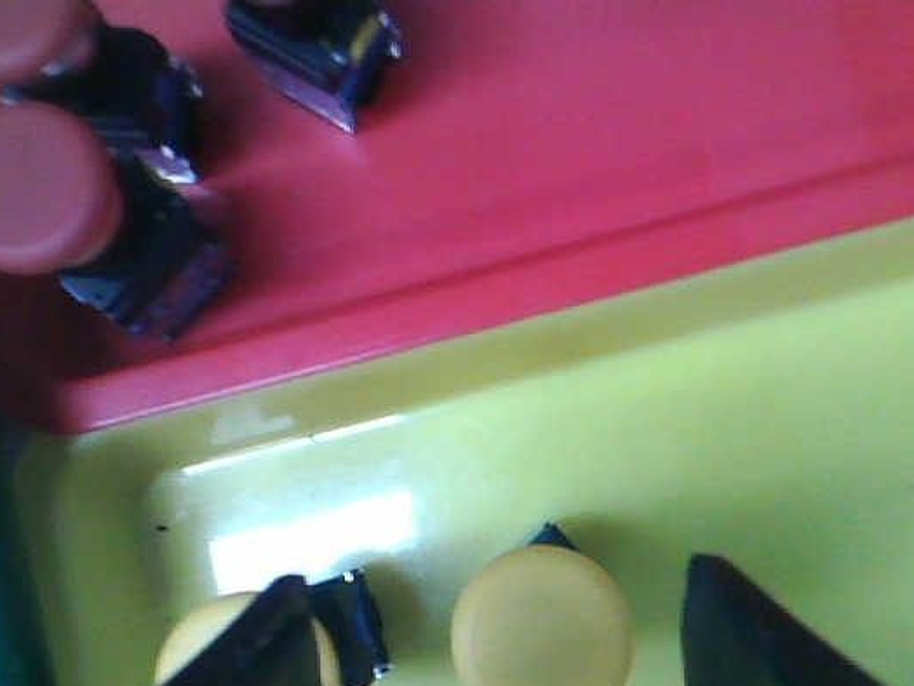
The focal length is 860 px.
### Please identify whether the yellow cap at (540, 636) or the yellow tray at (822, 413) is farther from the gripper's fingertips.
The yellow tray.

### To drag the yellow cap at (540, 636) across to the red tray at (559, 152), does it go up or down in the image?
Up.

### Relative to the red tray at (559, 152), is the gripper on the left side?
Yes.

